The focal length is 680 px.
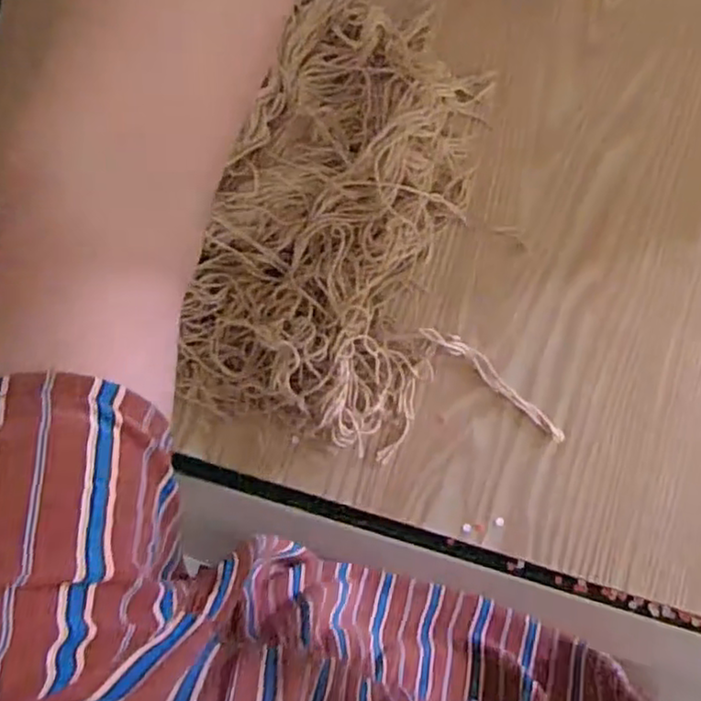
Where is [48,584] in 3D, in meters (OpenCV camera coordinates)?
(-0.080, 0.062, 0.180)

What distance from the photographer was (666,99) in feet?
1.543

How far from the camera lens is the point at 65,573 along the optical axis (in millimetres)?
184

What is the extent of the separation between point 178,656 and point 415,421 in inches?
10.48

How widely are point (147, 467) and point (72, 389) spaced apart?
0.034 meters

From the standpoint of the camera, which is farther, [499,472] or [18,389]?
[499,472]

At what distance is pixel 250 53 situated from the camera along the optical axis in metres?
0.286

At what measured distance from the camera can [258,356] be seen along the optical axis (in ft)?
1.467

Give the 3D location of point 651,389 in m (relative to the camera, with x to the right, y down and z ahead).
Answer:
(0.200, 0.026, 0.452)

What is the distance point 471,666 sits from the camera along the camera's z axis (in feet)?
1.294

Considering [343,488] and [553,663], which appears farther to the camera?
[343,488]

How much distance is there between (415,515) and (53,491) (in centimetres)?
30.0

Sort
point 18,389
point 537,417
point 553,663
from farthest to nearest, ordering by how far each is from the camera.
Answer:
point 537,417 → point 553,663 → point 18,389

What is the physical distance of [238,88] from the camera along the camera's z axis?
0.286 m

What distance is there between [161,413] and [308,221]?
0.235m

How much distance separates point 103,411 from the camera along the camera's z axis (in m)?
0.203

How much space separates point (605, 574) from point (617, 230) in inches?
8.97

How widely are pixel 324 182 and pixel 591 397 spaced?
22.5cm

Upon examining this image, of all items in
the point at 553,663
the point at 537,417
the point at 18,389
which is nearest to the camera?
the point at 18,389

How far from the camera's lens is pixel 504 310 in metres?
0.462

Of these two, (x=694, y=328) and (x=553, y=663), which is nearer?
(x=553, y=663)

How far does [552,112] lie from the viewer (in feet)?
1.560

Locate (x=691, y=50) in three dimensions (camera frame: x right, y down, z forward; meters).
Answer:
(0.237, -0.208, 0.474)
